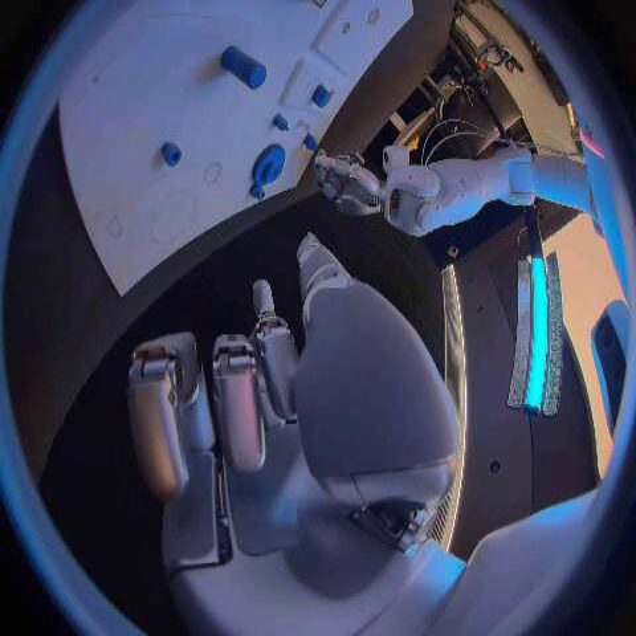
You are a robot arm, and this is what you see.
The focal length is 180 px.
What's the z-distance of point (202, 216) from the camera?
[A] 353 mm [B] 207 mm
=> B
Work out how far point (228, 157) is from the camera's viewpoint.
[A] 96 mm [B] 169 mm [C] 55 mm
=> B
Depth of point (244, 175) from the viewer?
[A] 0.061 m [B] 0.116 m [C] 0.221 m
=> C
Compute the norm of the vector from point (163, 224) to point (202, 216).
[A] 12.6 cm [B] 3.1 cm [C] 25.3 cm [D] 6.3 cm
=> D
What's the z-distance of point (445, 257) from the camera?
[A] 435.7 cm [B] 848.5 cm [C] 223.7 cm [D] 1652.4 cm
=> C
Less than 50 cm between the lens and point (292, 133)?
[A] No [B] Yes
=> B
